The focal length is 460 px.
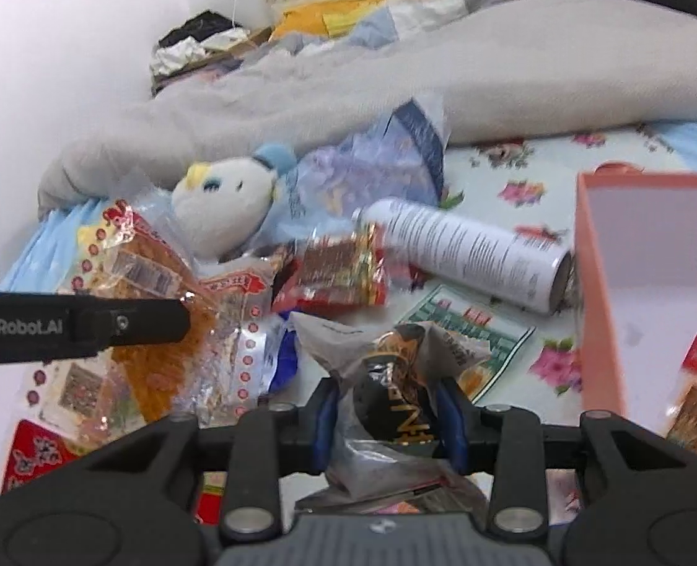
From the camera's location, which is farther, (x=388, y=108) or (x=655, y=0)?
(x=655, y=0)

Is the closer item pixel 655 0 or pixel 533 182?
pixel 533 182

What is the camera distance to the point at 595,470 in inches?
2.66

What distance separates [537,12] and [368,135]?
504mm

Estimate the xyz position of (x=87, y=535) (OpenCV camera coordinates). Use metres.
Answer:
(-0.037, 0.034, 0.049)

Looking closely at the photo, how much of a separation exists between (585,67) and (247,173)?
19.89 inches

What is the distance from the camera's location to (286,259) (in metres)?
0.476

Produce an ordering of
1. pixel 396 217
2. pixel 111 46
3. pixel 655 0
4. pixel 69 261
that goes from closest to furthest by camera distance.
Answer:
pixel 396 217 → pixel 69 261 → pixel 655 0 → pixel 111 46

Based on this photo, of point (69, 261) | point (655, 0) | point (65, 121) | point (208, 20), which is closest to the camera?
point (69, 261)

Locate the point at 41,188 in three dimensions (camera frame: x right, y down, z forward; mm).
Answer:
(-713, -212, 872)

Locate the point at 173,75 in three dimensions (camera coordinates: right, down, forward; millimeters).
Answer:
(-753, -865, 1698)

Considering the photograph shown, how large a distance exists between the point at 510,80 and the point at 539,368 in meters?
0.441

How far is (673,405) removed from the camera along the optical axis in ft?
0.854

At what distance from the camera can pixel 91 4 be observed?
4.295ft

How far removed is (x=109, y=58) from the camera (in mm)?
1465

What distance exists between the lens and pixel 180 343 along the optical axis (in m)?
0.190

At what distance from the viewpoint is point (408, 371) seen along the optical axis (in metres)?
0.116

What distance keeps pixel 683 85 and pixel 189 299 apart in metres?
0.711

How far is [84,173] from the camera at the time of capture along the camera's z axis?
77.5 centimetres

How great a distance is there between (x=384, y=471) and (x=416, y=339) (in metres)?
0.037

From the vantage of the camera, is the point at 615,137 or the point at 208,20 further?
the point at 208,20

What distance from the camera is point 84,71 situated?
1346 mm

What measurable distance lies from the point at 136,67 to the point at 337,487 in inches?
78.78
